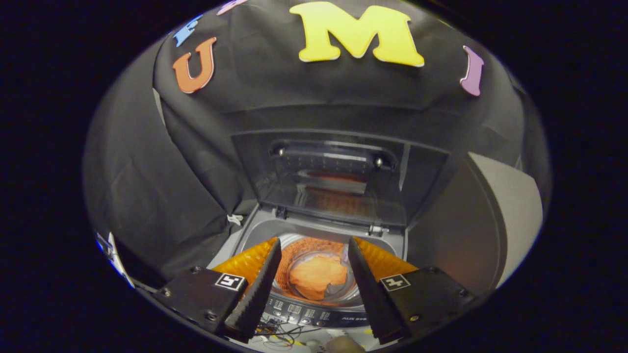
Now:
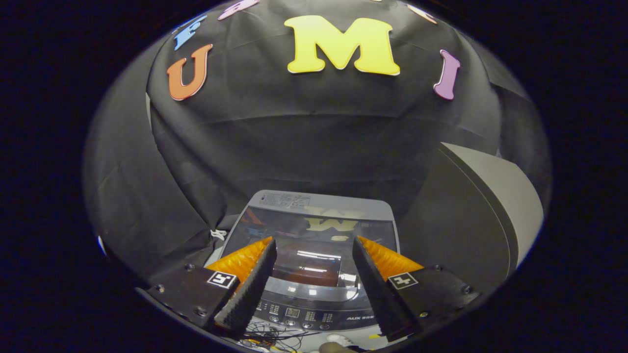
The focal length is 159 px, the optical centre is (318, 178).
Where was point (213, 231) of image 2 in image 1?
[229, 216]
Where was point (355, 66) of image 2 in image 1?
[374, 55]
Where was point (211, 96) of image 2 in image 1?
[221, 87]
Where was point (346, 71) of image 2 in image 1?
[364, 60]
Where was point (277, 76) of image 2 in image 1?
[288, 65]
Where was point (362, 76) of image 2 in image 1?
[382, 66]
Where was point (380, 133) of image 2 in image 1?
[402, 125]
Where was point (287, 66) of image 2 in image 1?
[298, 54]
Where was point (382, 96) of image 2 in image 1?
[405, 87]
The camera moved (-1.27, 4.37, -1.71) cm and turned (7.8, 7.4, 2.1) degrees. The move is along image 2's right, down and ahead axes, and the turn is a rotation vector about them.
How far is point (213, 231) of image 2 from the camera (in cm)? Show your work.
In image 1: (229, 216)
Lens distortion: too large to triangulate
Estimated depth: about 91.6 cm
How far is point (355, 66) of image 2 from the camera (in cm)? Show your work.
In image 1: (374, 55)
Lens distortion: too large to triangulate
Estimated depth: about 37.2 cm
